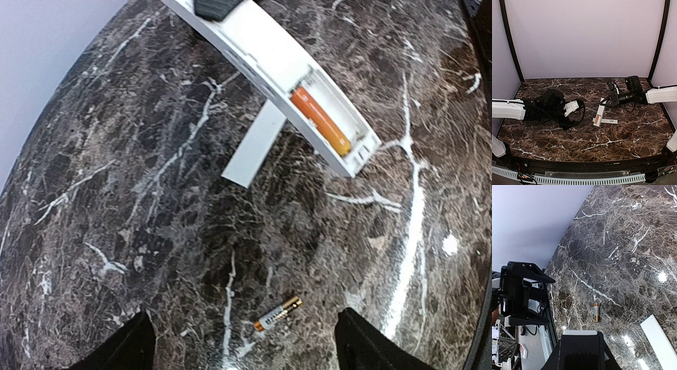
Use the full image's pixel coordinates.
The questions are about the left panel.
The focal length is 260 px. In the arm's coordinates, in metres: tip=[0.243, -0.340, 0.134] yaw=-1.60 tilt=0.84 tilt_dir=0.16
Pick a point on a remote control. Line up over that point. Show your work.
Remote control: at (261, 58)
Going straight down, the gripper lands at: (275, 308)
Offset right in the image ≈ 0.015 m, ignoring height (the point only appears left of the landing spot because of the viewpoint)
Offset up in the image ≈ 0.117 m
Image right, in the arm's axes = (cos(yaw), sin(yaw)) = (cos(-1.60), sin(-1.60)) = (-0.029, -1.000)
Image up, in the arm's axes = (-sin(yaw), cos(yaw)) = (1.000, -0.029)
Move = offset right × image right + offset up × image up = 0.015 × (-0.029, -1.000) + 0.117 × (1.000, -0.029) = (0.117, -0.018) m
Target = tip + move = (0.243, -0.340) + (0.117, -0.018) = (0.360, -0.358) m
Length of the move = √(0.117² + (-0.018)²) = 0.118 m
Lined up already (within 0.02 m)? 0.118 ≥ 0.02, so no
